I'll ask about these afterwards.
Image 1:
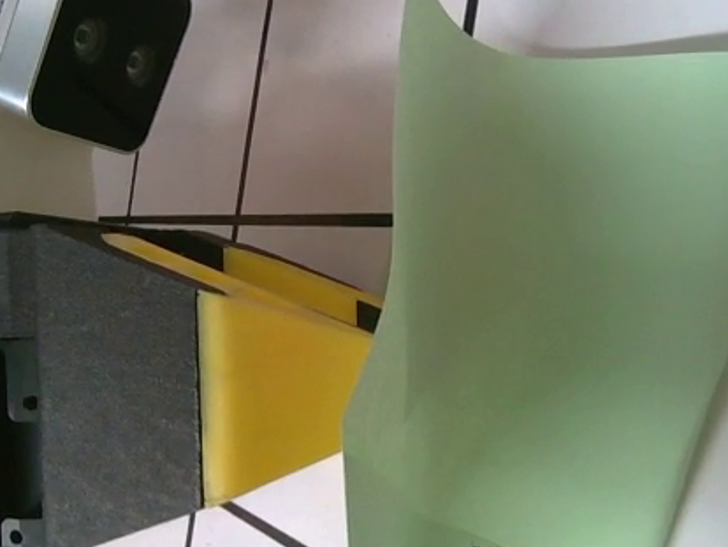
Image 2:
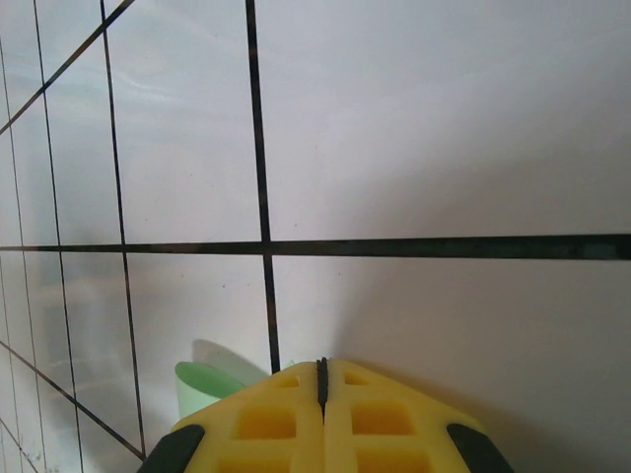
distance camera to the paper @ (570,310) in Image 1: 150mm.
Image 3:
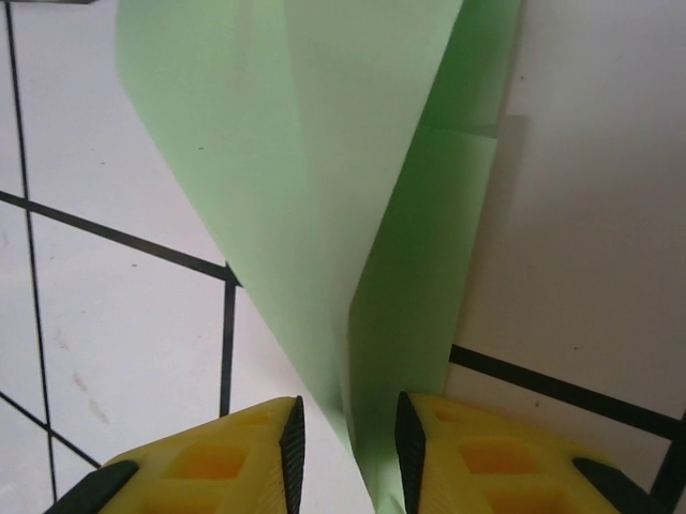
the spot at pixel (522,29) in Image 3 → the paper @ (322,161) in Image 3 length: 44mm.
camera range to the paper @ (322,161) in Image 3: 90mm.
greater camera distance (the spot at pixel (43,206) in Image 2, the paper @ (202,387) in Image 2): The spot at pixel (43,206) in Image 2.
